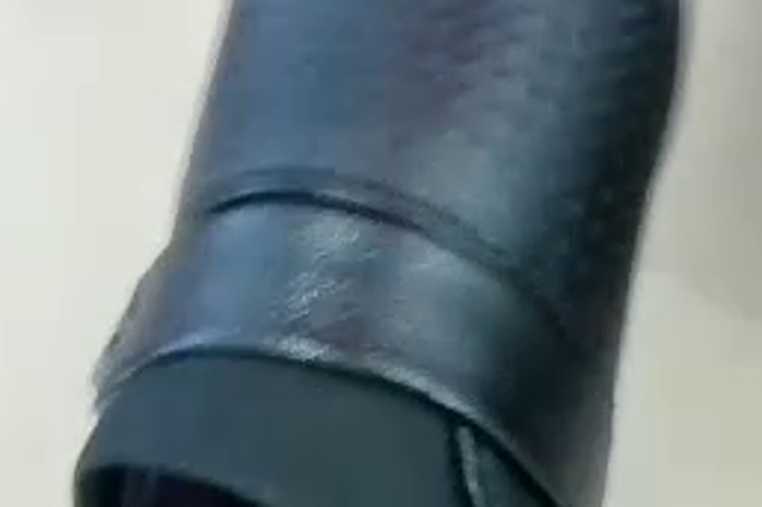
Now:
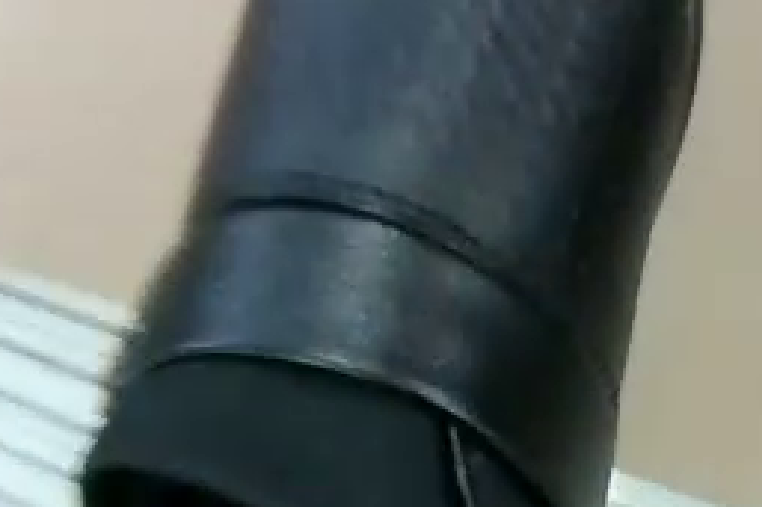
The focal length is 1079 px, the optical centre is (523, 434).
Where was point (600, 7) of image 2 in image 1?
moved
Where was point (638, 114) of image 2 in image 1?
on the gripper
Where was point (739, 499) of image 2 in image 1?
out of view
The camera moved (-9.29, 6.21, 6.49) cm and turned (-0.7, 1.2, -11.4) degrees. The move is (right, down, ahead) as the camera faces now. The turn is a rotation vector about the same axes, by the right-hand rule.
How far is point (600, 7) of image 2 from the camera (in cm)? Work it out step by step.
In image 1: it moved, so can't triangulate
Depth by eye ≈ 13.3 cm
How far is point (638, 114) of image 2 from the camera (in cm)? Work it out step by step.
In image 1: it moves with the camera, so can't triangulate
Depth by eye ≈ 14.0 cm
